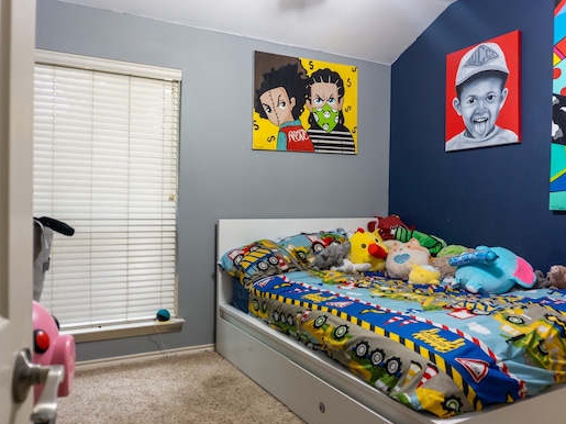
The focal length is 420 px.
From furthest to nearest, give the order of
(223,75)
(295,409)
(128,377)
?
(223,75), (128,377), (295,409)

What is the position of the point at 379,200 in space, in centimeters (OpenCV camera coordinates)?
(84, -10, 371)

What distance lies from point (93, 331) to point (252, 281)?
1039 mm

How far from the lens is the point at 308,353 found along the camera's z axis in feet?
6.41

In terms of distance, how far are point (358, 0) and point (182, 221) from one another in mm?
1950

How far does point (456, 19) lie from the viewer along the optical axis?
3.08 metres

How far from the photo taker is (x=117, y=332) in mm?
2673

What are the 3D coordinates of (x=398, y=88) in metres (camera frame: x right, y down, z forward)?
(0.98, -1.05, 3.62)

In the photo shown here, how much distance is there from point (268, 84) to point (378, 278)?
1.61 m

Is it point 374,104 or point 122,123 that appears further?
point 374,104

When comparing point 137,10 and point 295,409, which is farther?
point 137,10

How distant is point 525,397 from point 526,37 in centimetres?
213

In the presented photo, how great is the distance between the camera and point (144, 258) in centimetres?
281

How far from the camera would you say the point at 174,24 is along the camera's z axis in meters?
2.83

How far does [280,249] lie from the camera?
9.18ft

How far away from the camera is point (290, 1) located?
2.82 m

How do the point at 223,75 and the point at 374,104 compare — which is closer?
the point at 223,75

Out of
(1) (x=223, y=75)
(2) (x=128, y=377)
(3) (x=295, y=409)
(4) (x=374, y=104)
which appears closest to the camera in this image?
(3) (x=295, y=409)

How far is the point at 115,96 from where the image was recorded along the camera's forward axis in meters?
2.70

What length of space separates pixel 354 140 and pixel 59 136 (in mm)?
2194

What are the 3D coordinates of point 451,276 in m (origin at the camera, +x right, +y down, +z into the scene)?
(1.01, 0.39, 2.59)

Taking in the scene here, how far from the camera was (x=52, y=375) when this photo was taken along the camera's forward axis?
532 millimetres

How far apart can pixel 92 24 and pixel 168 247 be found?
4.94 feet
